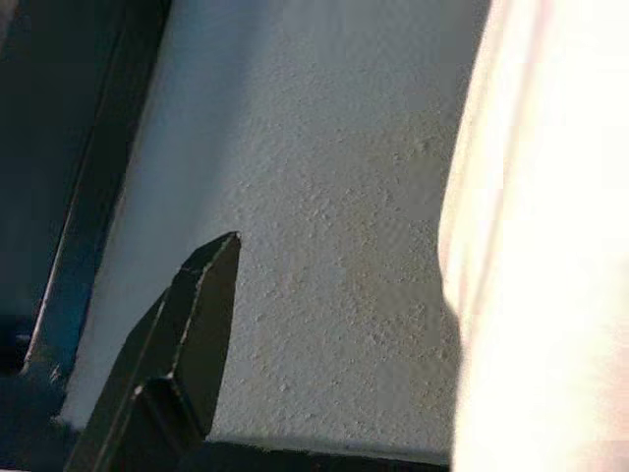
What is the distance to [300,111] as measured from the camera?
0.292 meters

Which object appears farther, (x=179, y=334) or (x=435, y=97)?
(x=435, y=97)

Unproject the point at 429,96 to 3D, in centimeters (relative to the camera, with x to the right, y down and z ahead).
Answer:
(9.0, -11.2, 32.4)

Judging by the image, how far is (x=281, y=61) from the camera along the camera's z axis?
0.296 m

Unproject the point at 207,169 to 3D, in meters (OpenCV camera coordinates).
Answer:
(-0.074, -0.044, 0.266)

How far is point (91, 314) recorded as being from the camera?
0.233 m

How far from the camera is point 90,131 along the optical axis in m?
0.253

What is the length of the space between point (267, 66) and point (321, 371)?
21.9cm

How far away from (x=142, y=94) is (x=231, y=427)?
0.725 ft

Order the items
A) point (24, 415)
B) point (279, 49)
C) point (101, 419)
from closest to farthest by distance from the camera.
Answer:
point (101, 419), point (24, 415), point (279, 49)

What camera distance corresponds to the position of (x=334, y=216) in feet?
0.928

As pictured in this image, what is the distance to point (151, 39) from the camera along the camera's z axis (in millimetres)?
272

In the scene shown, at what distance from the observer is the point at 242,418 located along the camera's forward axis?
0.243 m

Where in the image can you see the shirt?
(531, 246)

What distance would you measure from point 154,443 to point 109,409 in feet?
0.033

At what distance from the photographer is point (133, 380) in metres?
0.069

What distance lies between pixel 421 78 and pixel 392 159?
3.10 inches
